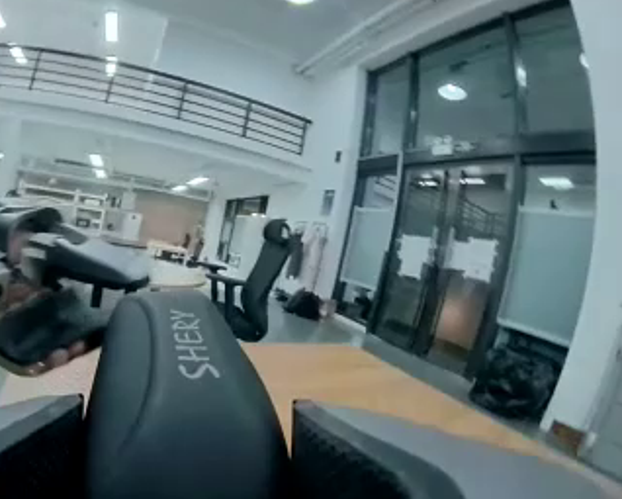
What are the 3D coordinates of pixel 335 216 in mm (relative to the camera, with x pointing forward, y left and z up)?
(5036, -405, 537)

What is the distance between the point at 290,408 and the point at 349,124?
5.168 metres

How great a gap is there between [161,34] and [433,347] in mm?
6542

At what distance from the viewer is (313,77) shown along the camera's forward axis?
5.850m

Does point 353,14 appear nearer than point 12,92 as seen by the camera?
No

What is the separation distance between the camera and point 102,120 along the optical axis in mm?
3522

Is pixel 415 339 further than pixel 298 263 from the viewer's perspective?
No

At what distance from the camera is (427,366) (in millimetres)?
3676

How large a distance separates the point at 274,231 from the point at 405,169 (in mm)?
3197

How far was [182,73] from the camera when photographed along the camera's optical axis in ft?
14.485

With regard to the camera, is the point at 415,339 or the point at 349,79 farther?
the point at 349,79

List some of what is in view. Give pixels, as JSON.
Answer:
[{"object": "black glasses case", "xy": [178, 454]}]

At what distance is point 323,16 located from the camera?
15.465 feet

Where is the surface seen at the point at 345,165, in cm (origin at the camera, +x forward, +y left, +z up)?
(504.2, -60.0, 136.8)

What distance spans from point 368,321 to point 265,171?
3067mm

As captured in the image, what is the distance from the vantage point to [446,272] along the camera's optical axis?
3875mm

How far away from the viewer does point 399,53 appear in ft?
15.105

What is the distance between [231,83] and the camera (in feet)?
16.160
